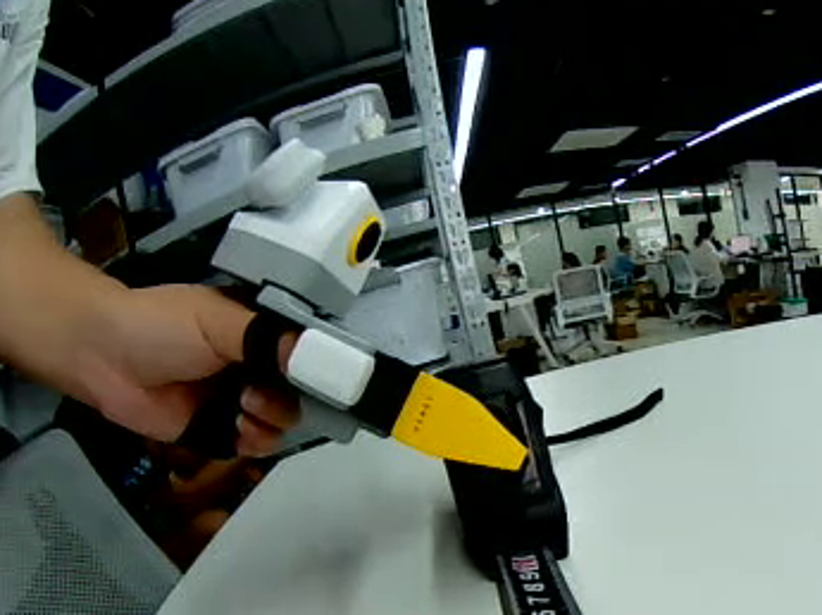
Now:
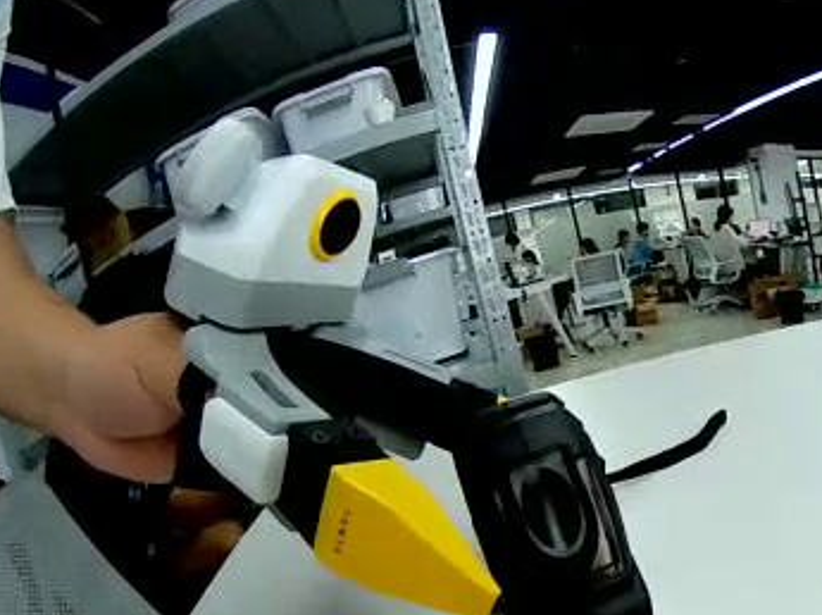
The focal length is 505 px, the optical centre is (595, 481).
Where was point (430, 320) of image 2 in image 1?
[413, 327]
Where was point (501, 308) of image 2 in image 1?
[480, 317]
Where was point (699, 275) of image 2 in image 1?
[679, 290]
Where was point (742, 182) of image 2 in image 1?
[724, 198]
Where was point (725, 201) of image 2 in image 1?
[707, 217]
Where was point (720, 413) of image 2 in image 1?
[659, 390]
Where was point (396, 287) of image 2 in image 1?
[382, 294]
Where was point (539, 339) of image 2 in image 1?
[521, 351]
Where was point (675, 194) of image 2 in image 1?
[658, 209]
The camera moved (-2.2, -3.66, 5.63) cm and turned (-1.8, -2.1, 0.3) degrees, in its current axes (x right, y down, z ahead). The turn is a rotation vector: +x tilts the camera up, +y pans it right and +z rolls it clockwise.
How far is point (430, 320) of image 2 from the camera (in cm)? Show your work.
Same point in image 1: (413, 327)
Lens distortion: too large to triangulate
Depth ≈ 108.0 cm
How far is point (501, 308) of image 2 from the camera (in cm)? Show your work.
Same point in image 1: (480, 317)
Lens distortion: too large to triangulate
Depth ≈ 92.0 cm
